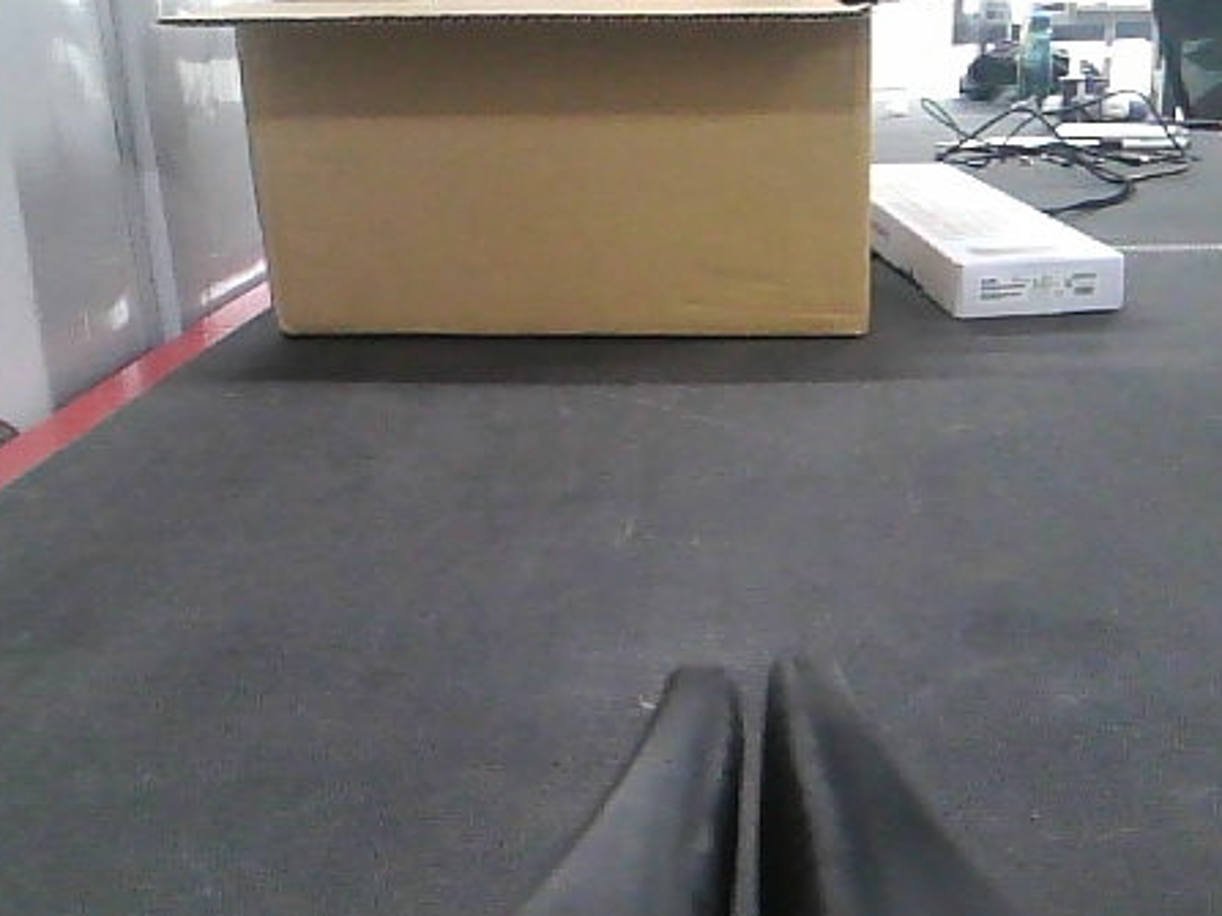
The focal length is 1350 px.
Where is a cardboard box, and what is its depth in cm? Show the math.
Location: (482, 168)
Opposite edges: (252, 166), (867, 166)
Span in pixels = 867 - 252 = 615 px
Real span ≈ 44.4 cm
Depth = focal length × real span / span in pixels = 1350 × 44.4 / 615 = 97.5 cm
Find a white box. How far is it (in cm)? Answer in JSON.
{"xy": [988, 255], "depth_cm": 108.1}
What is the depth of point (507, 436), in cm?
80.8
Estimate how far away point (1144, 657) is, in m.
0.53
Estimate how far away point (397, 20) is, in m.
0.90
